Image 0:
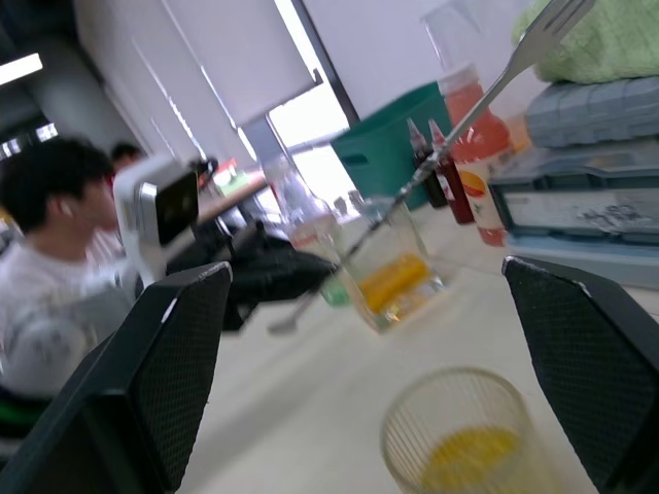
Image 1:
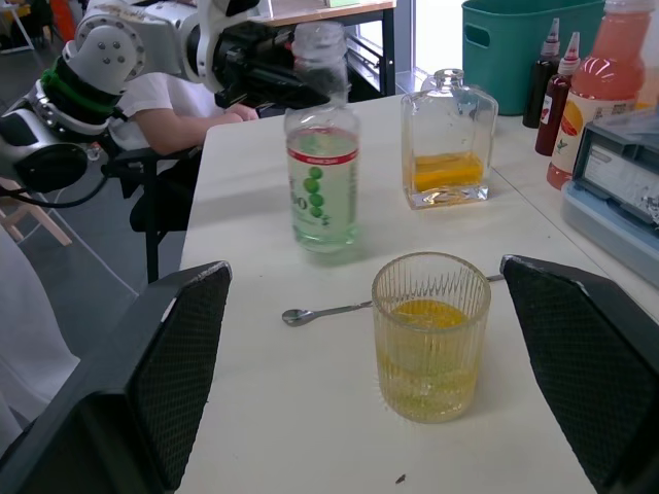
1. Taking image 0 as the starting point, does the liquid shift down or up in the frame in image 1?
up
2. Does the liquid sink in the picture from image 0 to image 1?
no
